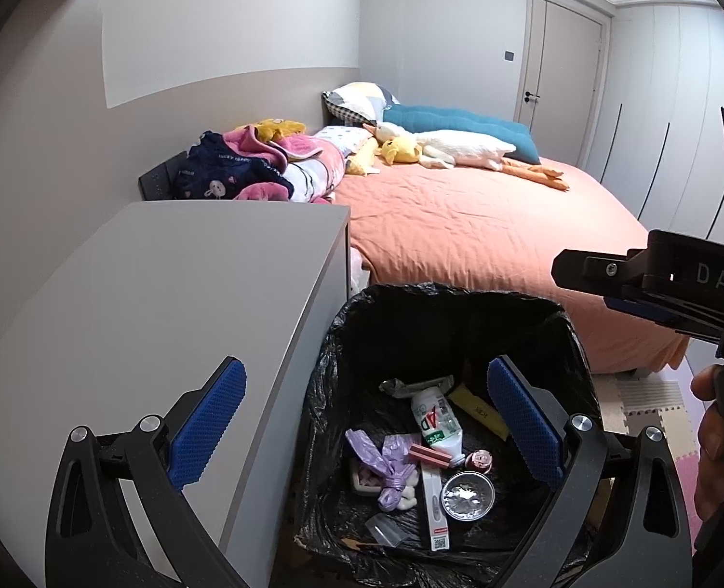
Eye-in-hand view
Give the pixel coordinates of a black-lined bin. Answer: (577, 357)
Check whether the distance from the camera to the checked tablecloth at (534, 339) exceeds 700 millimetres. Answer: No checked tablecloth in view, so I can't say.
